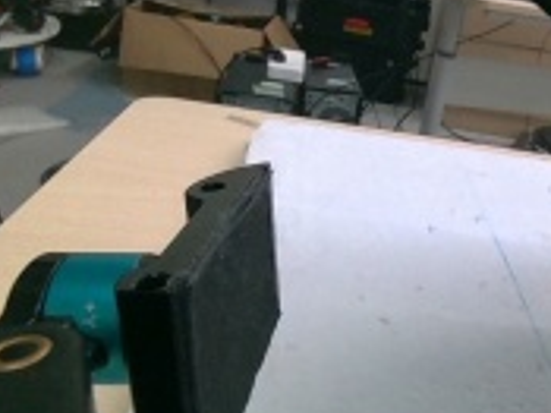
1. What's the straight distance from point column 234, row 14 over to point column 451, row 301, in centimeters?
276.2
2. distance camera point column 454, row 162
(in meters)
0.429
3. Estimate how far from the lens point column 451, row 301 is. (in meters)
0.279
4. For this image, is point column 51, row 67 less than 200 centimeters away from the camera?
no
